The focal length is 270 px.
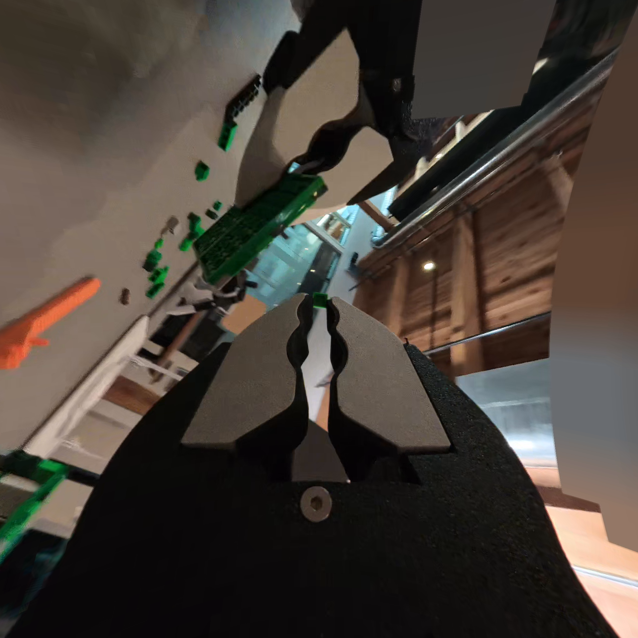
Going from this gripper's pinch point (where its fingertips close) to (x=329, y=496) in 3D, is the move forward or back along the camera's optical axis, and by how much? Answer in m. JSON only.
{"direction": "back", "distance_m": 0.092}

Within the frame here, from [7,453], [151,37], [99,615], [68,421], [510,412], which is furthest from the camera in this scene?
[510,412]

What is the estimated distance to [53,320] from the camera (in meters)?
0.17

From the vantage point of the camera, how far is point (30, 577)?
95.74 inches

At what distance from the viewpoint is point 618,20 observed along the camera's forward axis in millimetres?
89

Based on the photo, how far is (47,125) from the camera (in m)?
0.09

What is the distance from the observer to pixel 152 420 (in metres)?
0.07

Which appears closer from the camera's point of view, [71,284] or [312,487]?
[312,487]

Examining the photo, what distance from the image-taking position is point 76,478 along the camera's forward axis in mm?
1132

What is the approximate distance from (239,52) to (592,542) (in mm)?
2617

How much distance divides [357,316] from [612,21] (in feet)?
0.43

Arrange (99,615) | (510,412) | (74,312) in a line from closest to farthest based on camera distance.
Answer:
(99,615)
(74,312)
(510,412)

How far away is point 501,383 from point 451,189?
3.66 m

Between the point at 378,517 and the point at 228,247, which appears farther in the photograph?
the point at 228,247

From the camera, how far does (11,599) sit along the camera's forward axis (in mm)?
2331

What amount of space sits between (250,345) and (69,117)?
10.7cm

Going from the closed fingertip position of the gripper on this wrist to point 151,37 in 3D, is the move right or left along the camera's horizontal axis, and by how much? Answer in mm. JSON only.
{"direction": "left", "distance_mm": 67}

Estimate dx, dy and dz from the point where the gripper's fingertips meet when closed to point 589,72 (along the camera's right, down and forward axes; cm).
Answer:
(281.4, -255.3, 263.7)

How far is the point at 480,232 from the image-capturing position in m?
4.27

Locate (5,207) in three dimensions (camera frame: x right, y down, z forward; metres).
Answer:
(-0.115, -0.041, 0.098)

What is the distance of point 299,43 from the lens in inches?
4.52

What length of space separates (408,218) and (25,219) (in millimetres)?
5455

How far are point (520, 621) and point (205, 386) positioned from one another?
0.250 ft

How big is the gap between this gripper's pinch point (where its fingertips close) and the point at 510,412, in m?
2.04

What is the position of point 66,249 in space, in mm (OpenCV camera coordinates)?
(-135, -37, 144)

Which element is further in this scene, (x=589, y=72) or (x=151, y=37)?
(x=589, y=72)

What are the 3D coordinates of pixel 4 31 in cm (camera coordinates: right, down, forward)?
(-8.0, -7.3, 6.8)
